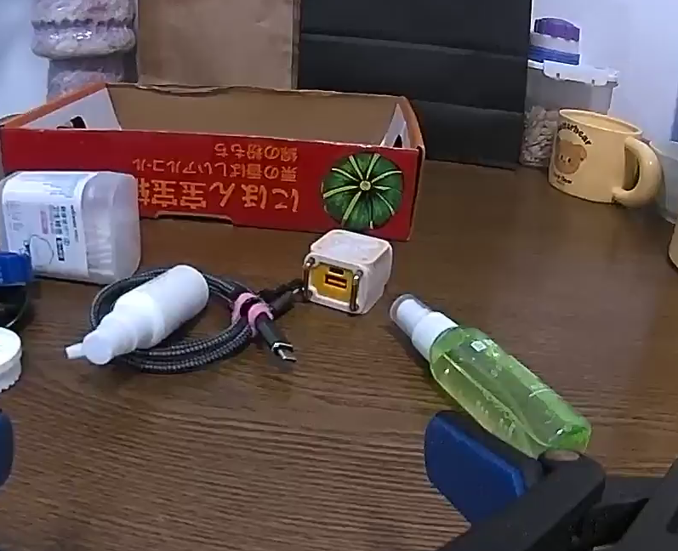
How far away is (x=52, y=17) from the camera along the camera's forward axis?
66.6 cm

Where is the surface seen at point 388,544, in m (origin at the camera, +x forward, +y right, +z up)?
(0.217, 0.021, -0.098)

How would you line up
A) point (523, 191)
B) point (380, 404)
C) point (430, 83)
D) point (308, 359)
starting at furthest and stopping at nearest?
point (430, 83), point (523, 191), point (308, 359), point (380, 404)

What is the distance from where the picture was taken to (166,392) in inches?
11.19

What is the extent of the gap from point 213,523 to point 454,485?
0.426 feet

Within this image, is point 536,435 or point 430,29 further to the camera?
point 430,29

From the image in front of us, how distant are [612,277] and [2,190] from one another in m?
0.43

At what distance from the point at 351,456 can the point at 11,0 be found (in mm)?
862

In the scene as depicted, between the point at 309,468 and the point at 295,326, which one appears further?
the point at 295,326

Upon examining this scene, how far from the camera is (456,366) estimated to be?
0.28 metres

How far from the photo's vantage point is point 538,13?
739 millimetres

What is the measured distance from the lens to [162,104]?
2.163ft

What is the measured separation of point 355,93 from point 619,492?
64.9cm

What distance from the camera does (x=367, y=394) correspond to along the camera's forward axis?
30.1 cm

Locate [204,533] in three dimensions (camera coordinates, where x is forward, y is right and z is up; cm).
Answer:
(21.2, -4.6, -9.4)

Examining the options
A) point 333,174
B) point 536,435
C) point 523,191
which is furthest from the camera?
point 523,191

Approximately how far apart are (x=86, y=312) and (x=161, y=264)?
0.259ft

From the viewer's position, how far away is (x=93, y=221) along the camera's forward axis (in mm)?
345

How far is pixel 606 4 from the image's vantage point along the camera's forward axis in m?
0.72

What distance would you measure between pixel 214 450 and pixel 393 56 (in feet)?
1.75

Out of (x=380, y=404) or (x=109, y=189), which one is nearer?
(x=380, y=404)

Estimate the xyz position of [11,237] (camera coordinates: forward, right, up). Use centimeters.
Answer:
(35.4, -20.1, 2.3)

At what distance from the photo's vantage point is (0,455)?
0.11 metres
